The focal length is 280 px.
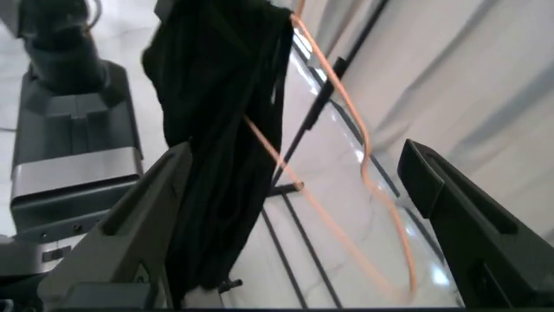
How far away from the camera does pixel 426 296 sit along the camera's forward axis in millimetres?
1284

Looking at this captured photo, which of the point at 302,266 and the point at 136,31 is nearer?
the point at 302,266

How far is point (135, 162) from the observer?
15.76 inches

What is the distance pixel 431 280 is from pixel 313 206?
0.676m

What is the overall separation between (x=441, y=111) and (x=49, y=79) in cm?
156.0

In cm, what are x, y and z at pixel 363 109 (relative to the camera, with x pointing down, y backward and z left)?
(-31.4, -183.8, -59.8)

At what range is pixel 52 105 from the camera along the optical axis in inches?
16.42

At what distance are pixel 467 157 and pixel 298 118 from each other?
0.958m

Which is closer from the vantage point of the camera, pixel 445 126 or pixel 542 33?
pixel 542 33

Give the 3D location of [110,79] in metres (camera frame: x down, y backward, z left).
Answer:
(-0.132, -0.470, 0.275)

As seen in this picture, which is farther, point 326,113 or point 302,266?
point 326,113

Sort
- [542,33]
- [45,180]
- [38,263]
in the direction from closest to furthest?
[38,263], [45,180], [542,33]

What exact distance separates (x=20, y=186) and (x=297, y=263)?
3.359 feet

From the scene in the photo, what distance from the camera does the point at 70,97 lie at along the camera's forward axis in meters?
0.429

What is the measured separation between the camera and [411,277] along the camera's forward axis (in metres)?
1.283

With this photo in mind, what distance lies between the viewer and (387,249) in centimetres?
139.0

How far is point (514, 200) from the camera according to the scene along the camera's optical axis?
117.4cm

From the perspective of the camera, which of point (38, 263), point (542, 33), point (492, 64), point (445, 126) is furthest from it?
point (445, 126)

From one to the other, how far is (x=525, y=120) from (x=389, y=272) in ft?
2.842

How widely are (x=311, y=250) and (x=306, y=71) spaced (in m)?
1.476

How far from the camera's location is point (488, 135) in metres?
1.233

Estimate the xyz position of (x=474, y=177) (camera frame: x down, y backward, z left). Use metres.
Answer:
(0.093, -1.301, -0.953)

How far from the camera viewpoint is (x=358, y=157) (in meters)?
1.770
